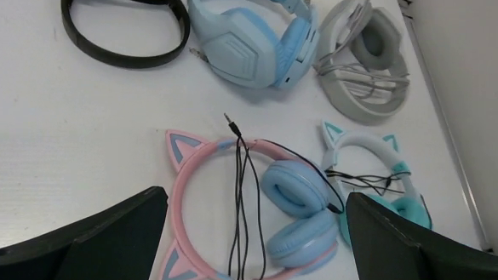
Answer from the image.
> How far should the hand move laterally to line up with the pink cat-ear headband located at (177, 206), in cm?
Estimate: 9.4 cm left.
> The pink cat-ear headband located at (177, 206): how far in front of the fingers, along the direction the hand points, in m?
Still 0.108 m.
